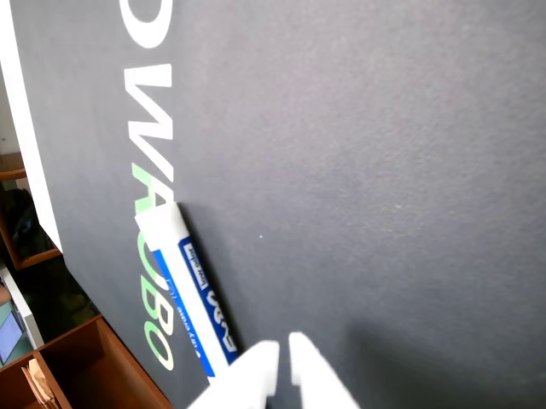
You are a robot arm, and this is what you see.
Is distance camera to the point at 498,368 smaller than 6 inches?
yes
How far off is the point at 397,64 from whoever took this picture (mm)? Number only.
65
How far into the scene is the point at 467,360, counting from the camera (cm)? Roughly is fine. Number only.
7
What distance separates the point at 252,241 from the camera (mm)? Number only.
115
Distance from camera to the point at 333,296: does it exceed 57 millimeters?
yes
